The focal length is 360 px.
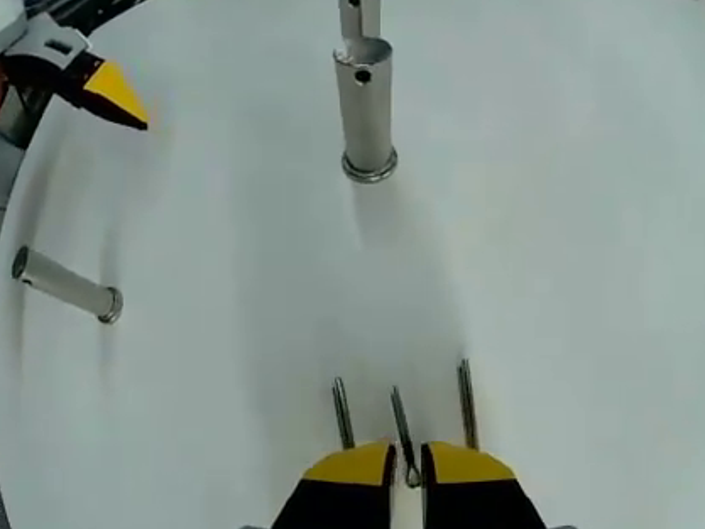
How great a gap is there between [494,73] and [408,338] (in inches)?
6.53

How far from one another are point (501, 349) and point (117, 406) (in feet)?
0.56

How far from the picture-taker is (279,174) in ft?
0.54

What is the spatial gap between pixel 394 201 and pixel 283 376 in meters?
0.09

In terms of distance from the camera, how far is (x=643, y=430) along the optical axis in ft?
0.34

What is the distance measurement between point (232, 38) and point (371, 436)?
27.6 centimetres

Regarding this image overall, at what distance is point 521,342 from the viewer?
125mm

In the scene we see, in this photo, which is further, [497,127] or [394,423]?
[497,127]

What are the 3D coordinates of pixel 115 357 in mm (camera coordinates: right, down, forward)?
(-114, 41, 139)

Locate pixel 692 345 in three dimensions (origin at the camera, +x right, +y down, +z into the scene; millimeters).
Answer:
(164, 37, 111)

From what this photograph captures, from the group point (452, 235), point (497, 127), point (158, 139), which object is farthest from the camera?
point (158, 139)

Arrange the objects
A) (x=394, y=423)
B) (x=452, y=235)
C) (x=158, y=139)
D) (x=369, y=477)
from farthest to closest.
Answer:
(x=158, y=139) → (x=452, y=235) → (x=394, y=423) → (x=369, y=477)

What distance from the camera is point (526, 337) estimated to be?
0.411 ft

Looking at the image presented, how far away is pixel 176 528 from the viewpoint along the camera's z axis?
0.355ft

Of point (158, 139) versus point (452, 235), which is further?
point (158, 139)

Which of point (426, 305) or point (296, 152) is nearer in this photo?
point (426, 305)

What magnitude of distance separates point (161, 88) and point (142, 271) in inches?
5.73

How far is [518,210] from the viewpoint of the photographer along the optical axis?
14.6 cm

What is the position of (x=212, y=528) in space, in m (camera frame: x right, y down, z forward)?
(-0.061, 0.105, 0.108)

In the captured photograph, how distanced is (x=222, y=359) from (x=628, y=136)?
24.9 centimetres

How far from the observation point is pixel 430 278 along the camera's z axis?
0.453ft

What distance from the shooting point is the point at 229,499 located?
11.3 centimetres

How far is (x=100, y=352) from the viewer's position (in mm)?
141
